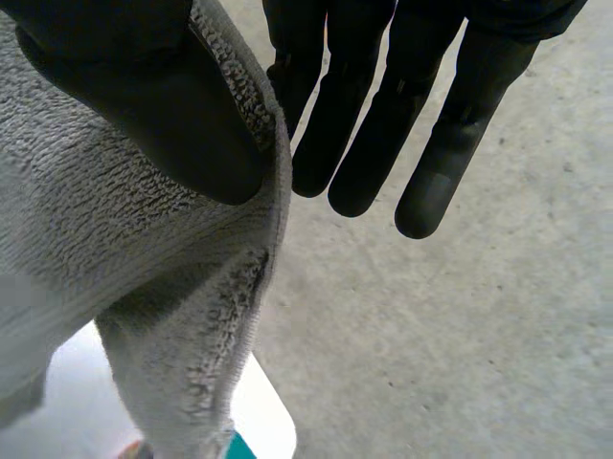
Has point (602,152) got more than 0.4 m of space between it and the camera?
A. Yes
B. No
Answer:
A.
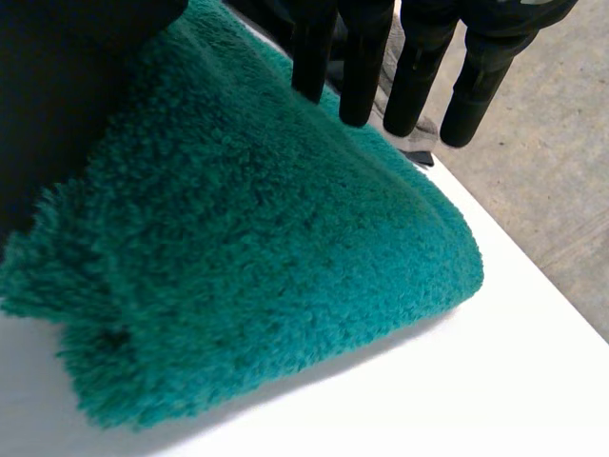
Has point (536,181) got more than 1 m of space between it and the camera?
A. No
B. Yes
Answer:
A.
